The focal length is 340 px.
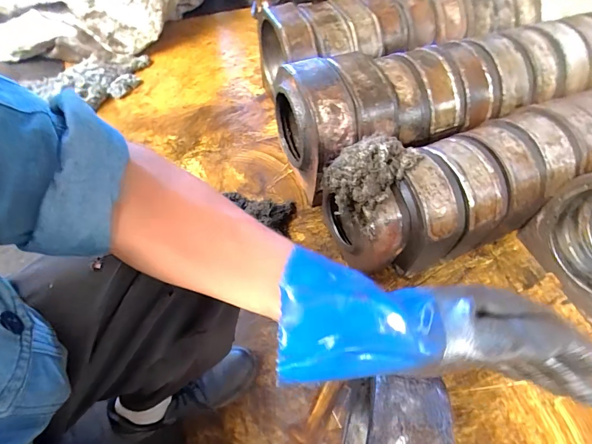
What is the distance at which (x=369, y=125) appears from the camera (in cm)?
78.3

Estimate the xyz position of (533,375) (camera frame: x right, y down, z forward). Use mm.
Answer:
(201, 130, 290)

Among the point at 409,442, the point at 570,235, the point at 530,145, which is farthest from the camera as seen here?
the point at 570,235

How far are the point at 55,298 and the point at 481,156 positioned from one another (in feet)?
2.529

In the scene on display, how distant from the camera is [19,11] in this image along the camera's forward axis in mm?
1224

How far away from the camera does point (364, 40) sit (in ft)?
3.317

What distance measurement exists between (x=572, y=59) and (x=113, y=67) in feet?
4.730

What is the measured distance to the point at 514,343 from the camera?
0.226 meters

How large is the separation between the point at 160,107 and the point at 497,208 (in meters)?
1.079

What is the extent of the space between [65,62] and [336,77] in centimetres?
109.8

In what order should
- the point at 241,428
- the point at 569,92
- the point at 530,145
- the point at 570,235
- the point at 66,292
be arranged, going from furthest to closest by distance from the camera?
the point at 569,92
the point at 570,235
the point at 530,145
the point at 241,428
the point at 66,292

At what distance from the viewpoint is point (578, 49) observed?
92.4 centimetres

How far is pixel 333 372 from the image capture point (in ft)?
0.805

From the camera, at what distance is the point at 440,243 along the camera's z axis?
71.4 centimetres

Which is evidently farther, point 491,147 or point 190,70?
point 190,70

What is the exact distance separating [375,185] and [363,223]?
0.251 feet

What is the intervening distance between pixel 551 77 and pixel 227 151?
3.028ft

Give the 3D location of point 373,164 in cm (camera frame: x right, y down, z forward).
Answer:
(14.6, -11.0, 64.9)

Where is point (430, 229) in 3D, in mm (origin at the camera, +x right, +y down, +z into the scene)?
(270, 16, 687)

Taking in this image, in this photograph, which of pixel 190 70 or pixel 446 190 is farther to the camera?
pixel 190 70

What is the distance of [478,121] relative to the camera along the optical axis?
0.891 meters

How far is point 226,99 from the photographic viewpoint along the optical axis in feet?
4.001

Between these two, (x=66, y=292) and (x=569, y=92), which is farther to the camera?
(x=569, y=92)
